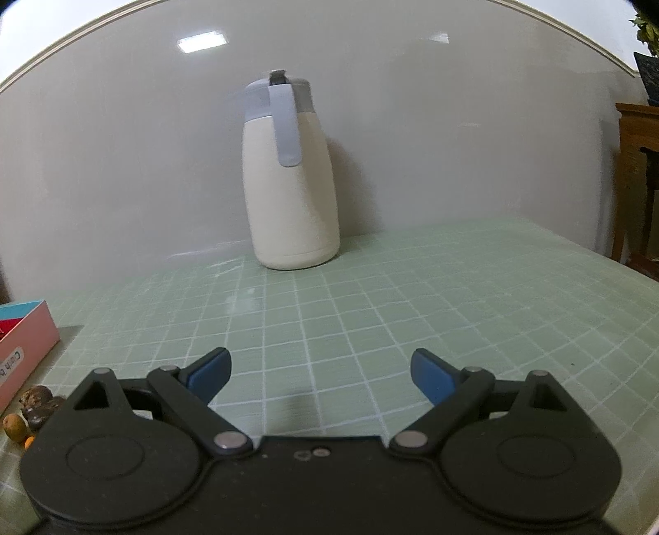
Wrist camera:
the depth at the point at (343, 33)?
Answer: about 39.8 centimetres
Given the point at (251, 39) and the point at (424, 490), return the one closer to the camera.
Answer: the point at (424, 490)
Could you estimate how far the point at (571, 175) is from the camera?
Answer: about 54.1 centimetres
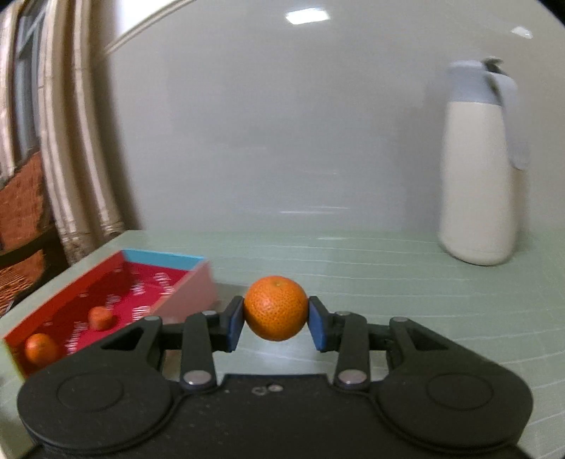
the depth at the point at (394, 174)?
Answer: about 38.8 centimetres
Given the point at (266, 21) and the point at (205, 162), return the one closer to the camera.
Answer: the point at (266, 21)
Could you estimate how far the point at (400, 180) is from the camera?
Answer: about 38.8 centimetres
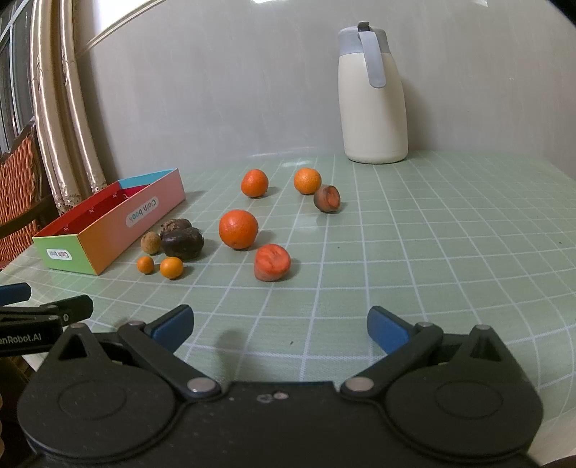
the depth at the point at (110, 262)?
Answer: about 28.3 centimetres
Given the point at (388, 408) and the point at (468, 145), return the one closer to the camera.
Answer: the point at (388, 408)
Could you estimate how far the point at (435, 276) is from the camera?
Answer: about 17.8 centimetres
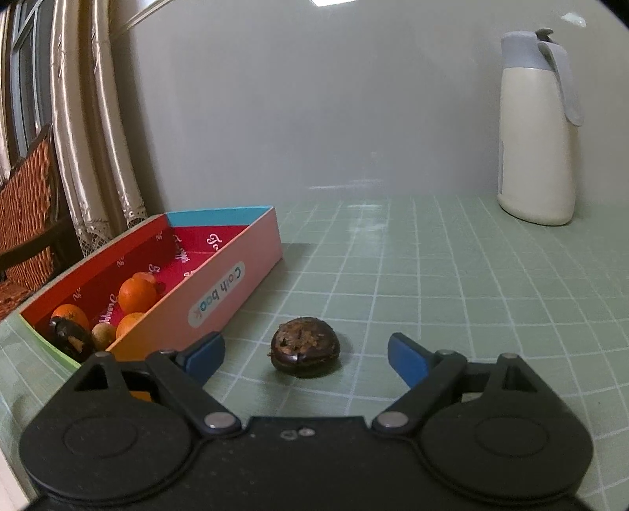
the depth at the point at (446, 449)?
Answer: about 4.4 centimetres
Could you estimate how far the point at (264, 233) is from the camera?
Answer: about 27.3 centimetres
